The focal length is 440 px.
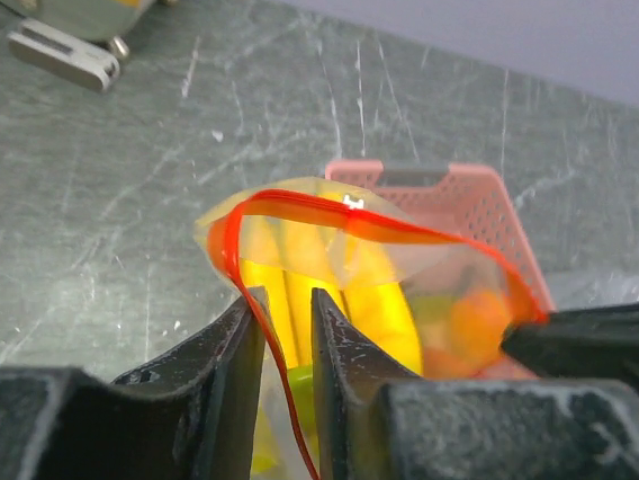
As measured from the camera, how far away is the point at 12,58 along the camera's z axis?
458mm

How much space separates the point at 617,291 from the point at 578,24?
0.402 metres

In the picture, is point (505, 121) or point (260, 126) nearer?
point (260, 126)

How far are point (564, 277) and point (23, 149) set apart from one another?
633mm

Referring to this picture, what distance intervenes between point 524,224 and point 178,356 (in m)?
0.586

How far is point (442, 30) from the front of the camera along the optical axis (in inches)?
27.03

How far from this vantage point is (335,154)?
1.770 ft

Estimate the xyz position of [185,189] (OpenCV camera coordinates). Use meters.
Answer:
(-0.140, -0.052, 0.453)

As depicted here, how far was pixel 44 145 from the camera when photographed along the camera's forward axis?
425 mm

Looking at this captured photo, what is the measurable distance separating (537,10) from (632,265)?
15.43 inches

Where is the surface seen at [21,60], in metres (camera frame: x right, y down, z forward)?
(-0.318, -0.192, 0.458)

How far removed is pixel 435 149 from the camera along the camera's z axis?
0.602m

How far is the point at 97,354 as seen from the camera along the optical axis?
1.173ft

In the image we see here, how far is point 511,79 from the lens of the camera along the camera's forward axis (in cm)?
73.7

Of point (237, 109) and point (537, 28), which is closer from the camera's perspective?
point (237, 109)

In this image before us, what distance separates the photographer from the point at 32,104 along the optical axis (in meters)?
0.441

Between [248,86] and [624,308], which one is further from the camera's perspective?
[248,86]

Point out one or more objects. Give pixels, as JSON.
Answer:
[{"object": "zipper", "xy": [285, 203]}, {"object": "bananas", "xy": [375, 299]}]
